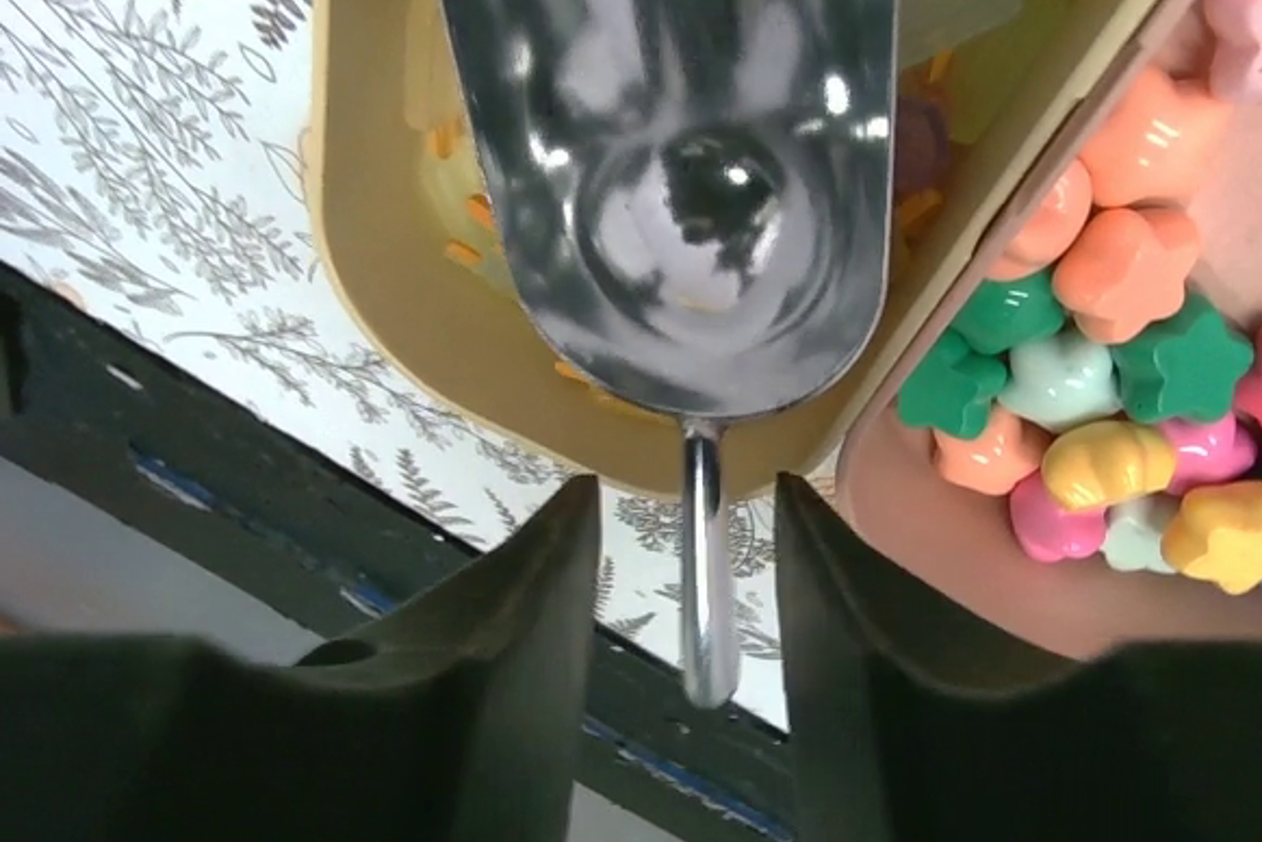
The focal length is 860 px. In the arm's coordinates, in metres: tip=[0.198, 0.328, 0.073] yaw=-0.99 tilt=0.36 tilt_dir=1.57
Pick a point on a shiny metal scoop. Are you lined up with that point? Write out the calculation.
Shiny metal scoop: pixel (673, 24)
Where the gripper would land: (765, 321)
Gap right in the image ≈ -0.001 m
Gap up in the image ≈ 0.079 m
Image right, in the arm's axes = (cos(yaw), sin(yaw)) = (cos(-0.99), sin(-0.99)) = (0.549, -0.836)
Image up, in the arm's axes = (-sin(yaw), cos(yaw)) = (0.836, 0.549)
Move = gap right × image right + gap up × image up = -0.001 × (0.549, -0.836) + 0.079 × (0.836, 0.549) = (0.065, 0.044) m
Target = tip + move = (0.198, 0.328) + (0.065, 0.044) = (0.263, 0.372) m
Distance to move = √(0.065² + 0.044²) = 0.078 m
Lined up (within 0.02 m)? 0.078 ≥ 0.02, so no
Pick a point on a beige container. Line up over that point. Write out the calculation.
Beige container: pixel (456, 335)
Where the gripper would land: (765, 321)
Gap right in the image ≈ -0.057 m
Gap up in the image ≈ 0.006 m
Image right, in the arm's axes = (cos(yaw), sin(yaw)) = (cos(-0.99), sin(-0.99)) = (0.549, -0.836)
Image up, in the arm's axes = (-sin(yaw), cos(yaw)) = (0.836, 0.549)
Move = gap right × image right + gap up × image up = -0.057 × (0.549, -0.836) + 0.006 × (0.836, 0.549) = (-0.026, 0.051) m
Target = tip + move = (0.198, 0.328) + (-0.026, 0.051) = (0.172, 0.379) m
Distance to move = √((-0.026)² + 0.051²) = 0.057 m
Lined up already (within 0.02 m)? 0.057 ≥ 0.02, so no
